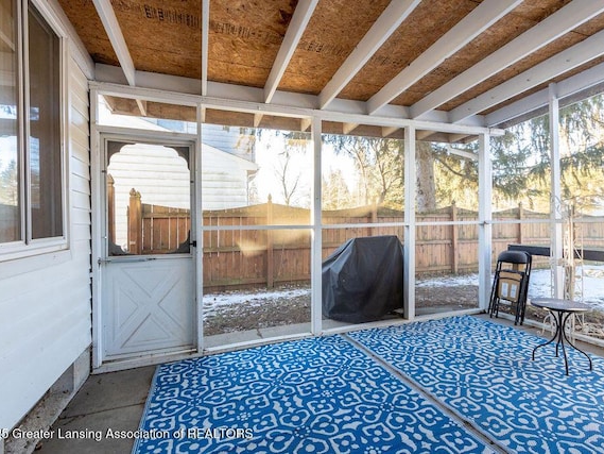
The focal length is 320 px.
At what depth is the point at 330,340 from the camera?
3752 millimetres

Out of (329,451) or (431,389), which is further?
(431,389)

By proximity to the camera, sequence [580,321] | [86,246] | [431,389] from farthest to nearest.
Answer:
[580,321] > [86,246] > [431,389]

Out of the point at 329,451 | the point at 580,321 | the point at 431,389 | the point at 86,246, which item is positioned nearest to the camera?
the point at 329,451

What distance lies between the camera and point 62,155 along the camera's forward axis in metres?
2.42

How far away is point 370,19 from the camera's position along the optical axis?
253 centimetres

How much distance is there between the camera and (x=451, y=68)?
11.0 feet

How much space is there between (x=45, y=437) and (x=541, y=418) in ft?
11.1

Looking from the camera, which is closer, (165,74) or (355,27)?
(355,27)

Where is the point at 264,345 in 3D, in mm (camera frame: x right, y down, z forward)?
(-420, 1356, 3686)

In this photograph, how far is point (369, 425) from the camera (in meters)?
2.14

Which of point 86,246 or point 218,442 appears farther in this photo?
point 86,246

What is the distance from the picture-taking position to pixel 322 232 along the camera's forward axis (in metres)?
4.15

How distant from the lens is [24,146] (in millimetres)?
1873

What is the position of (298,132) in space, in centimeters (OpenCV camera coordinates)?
(-3, -125, 420)

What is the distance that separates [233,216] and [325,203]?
47.1 inches

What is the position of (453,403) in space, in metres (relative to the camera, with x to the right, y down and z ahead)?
(1.15, 1.33, 2.36)

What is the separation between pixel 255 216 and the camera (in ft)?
13.7

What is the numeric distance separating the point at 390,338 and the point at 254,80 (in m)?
3.37

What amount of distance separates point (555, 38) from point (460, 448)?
126 inches

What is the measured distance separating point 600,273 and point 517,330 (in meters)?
1.13

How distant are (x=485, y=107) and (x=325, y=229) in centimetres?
261

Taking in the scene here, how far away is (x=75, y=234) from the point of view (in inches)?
108
